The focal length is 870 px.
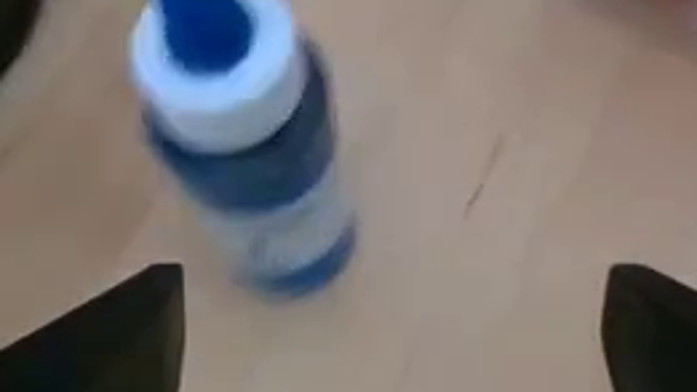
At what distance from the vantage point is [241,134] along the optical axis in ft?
0.459

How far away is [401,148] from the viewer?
0.231m

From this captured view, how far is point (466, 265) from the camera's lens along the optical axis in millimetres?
218

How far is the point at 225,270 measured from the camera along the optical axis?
0.221 m

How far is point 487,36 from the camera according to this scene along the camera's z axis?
0.243 m

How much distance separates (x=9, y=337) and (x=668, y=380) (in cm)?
17.6

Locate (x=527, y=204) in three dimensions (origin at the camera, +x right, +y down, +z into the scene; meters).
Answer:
(0.045, 0.002, 0.222)

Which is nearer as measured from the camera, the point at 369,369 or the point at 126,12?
the point at 369,369

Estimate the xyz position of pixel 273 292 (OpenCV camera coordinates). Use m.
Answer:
(-0.019, 0.024, 0.216)

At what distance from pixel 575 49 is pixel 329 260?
93 mm

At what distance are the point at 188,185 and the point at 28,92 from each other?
0.115 meters

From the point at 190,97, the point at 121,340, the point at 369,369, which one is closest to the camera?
the point at 121,340

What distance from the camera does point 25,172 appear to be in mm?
235

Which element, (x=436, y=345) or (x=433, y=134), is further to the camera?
(x=433, y=134)

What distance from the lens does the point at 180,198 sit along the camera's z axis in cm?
22.9

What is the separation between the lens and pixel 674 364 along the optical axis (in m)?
0.088

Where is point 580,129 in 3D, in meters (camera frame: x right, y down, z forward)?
(0.060, -0.018, 0.229)

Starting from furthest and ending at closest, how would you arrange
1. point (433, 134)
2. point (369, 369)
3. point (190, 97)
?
point (433, 134) → point (369, 369) → point (190, 97)

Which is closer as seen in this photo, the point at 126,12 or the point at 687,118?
the point at 687,118

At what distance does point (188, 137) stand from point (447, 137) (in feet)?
0.345

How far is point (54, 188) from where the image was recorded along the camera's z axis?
0.233 m

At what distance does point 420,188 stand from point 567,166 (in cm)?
3.8
